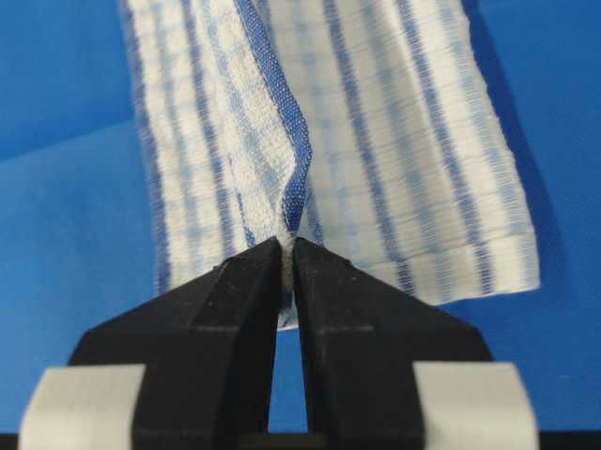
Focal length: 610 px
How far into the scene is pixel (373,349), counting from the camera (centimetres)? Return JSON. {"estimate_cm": 7.9}
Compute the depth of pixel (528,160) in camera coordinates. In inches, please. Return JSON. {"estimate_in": 8.1}
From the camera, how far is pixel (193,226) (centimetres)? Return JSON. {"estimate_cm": 22.6}
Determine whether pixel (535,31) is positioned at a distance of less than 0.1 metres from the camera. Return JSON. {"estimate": false}
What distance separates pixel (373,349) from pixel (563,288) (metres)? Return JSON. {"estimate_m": 0.143}
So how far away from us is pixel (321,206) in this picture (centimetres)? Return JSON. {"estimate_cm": 21.8}
